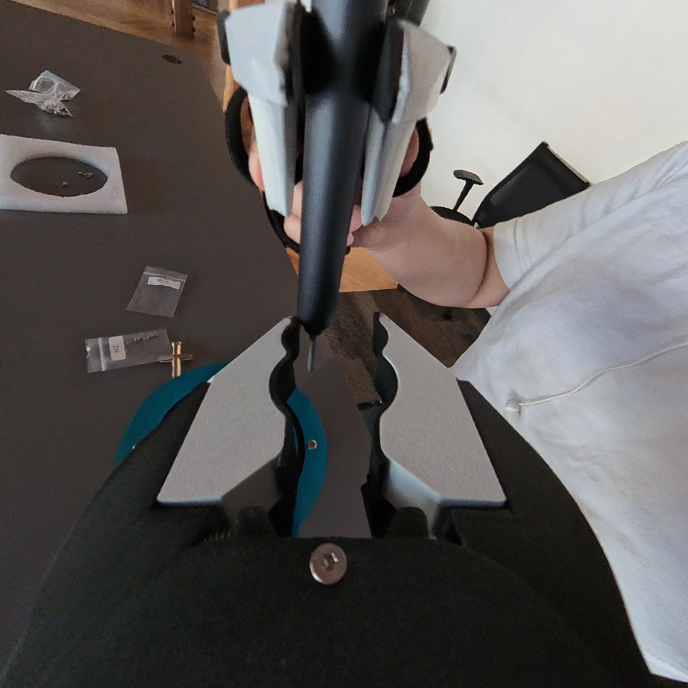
> What's the z-distance of the dark table seen at (48, 477) from the camera? A rough figure will do. Tell me briefly.
Maybe 21 centimetres.
> Could you estimate how far the point at (520, 72) is from the camera? A rough figure will do. Tell me briefly.
Looks like 197 centimetres.
> Between the white foam square seen at (53, 176) and the screwdriver seen at (325, 236), which is at greater depth? Answer in a sentence.
I think the white foam square.
> Roughly how far is the point at (500, 166) from the dark table seen at (48, 477) in the actual scene? A rough figure will do. Tell me briefly.
Estimated: 267 centimetres.
> How far does the blue disc seen at (144, 412) lie from the point of view of this shot? A rough figure will do. Answer in a sentence.
I'd estimate 18 centimetres.
